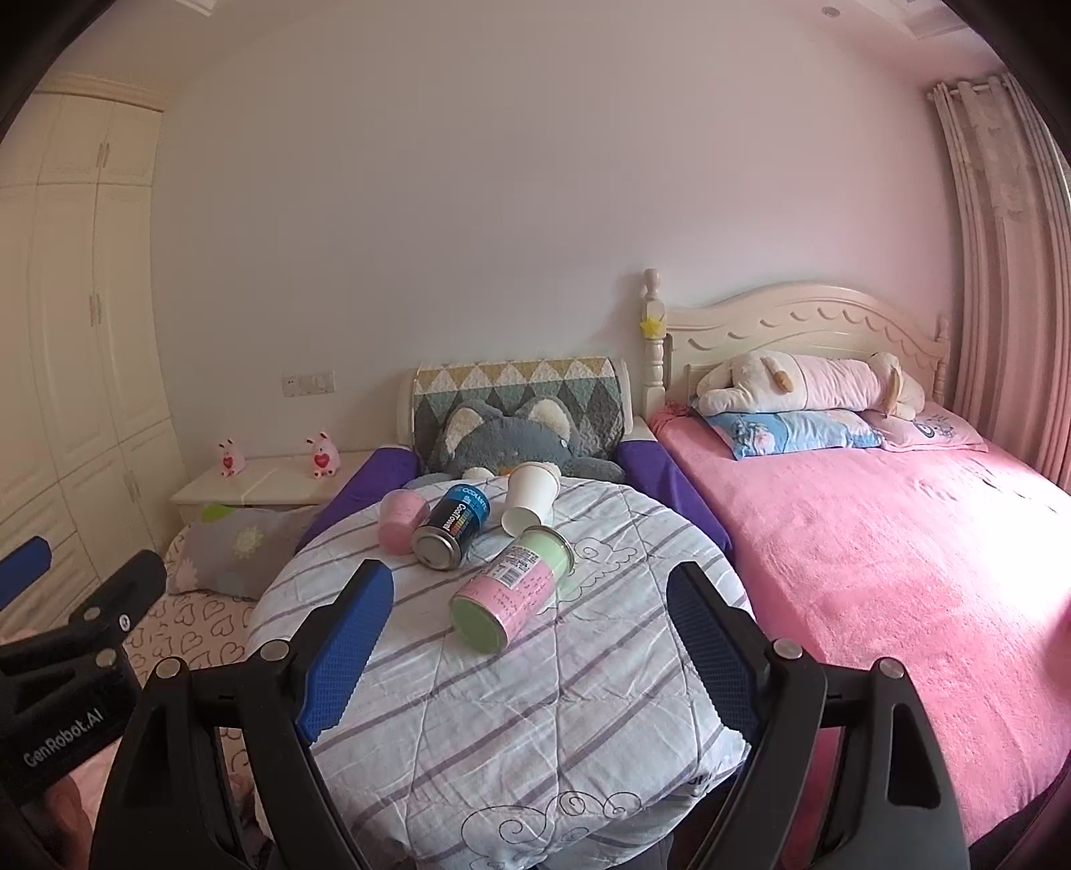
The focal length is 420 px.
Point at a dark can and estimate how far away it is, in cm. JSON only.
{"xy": [440, 542], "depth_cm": 45.0}
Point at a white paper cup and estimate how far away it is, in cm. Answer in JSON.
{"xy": [533, 481], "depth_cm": 54.6}
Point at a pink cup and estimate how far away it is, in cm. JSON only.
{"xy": [403, 508], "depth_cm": 50.5}
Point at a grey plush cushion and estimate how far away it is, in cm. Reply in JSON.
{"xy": [235, 551], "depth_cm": 100.7}
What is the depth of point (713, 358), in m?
1.33
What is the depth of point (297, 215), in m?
1.20
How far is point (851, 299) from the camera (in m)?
1.21
